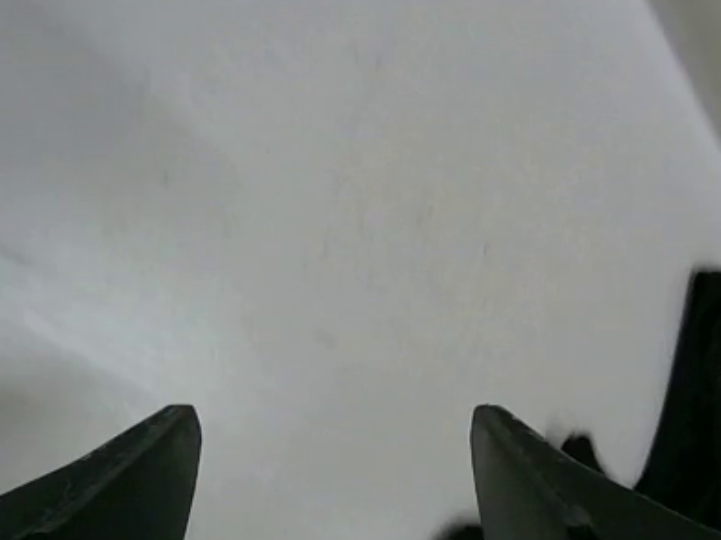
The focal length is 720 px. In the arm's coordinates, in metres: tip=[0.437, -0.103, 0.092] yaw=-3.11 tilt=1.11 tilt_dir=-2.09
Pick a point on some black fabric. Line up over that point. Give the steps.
Black fabric: pixel (707, 470)
Where the gripper would land: (147, 399)
Error right in the picture ≈ 0.401 m
Error up in the picture ≈ -0.074 m
Picture right, in the arm's axes = (cos(yaw), sin(yaw)) = (cos(-3.11), sin(-3.11)) = (-1.000, -0.032)
Picture up, in the arm's axes = (-sin(yaw), cos(yaw)) = (0.032, -1.000)
Move = error right × picture right + error up × picture up = 0.401 × (-1.000, -0.032) + (-0.074) × (0.032, -1.000) = (-0.403, 0.061) m
Target = tip + move = (0.437, -0.103) + (-0.403, 0.061) = (0.034, -0.042) m
Distance to move = √((-0.403)² + 0.061²) = 0.408 m
Already lined up (within 0.02 m)? 0.408 ≥ 0.02, so no
